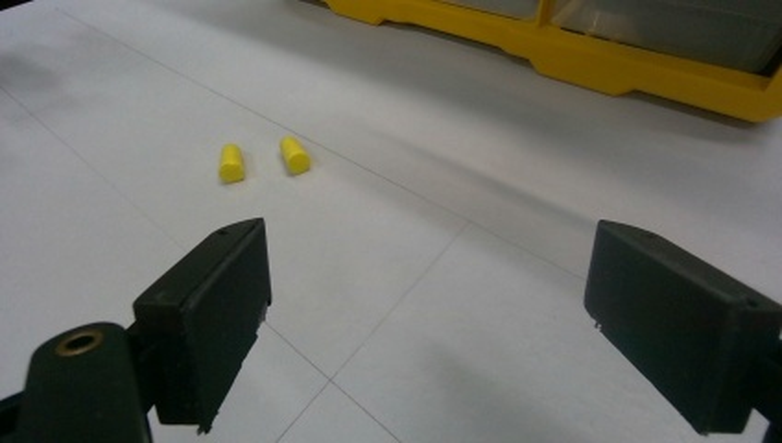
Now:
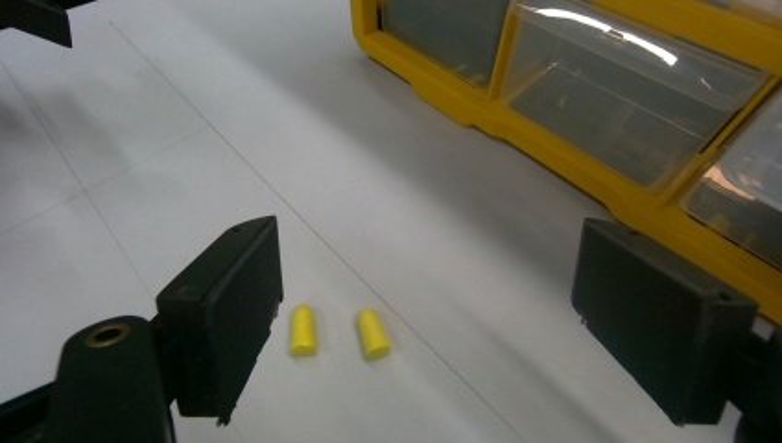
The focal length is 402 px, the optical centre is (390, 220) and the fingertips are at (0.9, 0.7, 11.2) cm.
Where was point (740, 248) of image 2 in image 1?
[613, 42]
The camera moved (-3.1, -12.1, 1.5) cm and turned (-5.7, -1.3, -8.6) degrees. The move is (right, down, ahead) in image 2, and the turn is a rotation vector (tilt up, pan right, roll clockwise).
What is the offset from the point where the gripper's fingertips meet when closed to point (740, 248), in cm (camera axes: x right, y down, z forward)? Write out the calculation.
Match in image 1: (613, 42)
Lens distortion: small
Corrected for the turn = (613, 42) rotated by (5.7, 1.3, 8.6) degrees = (665, 28)
Disparity in y = 28 - 248 = -220 px
Pixels from centre = 28 - 220 = -192 px
Depth = (focal length * move down - pixels from centre * move ahead) / disparity = (402 * (-12.1) - (-192) * 1.5) / (-220) = (-4864.2 - (-288)) / (-220) = -4576.2 / (-220) = 20.8 cm
Right of the camera ~ 18.3 cm
Down from the camera ~ 1.4 cm
Offset = (right, down, depth) - fingertips = (18.3, 1.4, 20.8) - (0.9, 0.7, 11.2) = (17.4, 0.7, 9.6) cm
Between the fingers? no
